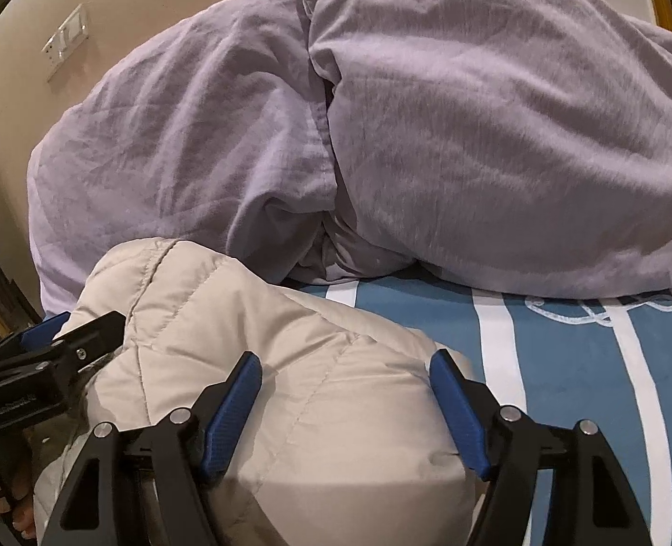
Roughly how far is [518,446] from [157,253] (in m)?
0.18

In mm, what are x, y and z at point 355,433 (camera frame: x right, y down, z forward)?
(6, 49, 80)

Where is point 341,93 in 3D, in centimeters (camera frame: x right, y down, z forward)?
(0.3, -12.6, 17.8)

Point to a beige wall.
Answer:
[10,130]

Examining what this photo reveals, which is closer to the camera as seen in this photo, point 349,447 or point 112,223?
point 349,447

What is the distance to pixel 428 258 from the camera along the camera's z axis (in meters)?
0.22

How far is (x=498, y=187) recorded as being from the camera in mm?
158

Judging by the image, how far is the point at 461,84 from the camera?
0.450ft

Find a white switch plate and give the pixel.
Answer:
(67,42)

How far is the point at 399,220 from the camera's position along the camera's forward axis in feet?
0.69

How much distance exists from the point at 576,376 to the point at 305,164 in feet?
0.85

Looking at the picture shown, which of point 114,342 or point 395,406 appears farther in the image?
point 114,342

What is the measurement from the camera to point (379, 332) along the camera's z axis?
0.14 metres

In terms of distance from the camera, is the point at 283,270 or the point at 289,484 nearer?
the point at 289,484

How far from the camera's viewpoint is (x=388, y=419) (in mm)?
83

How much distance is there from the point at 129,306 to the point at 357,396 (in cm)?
12.7

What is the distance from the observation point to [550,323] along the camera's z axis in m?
0.19

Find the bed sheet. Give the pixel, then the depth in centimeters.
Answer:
(585, 367), 14.8 centimeters

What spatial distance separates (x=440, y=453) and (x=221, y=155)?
9.86 inches

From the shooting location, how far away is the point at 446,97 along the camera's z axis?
0.469ft
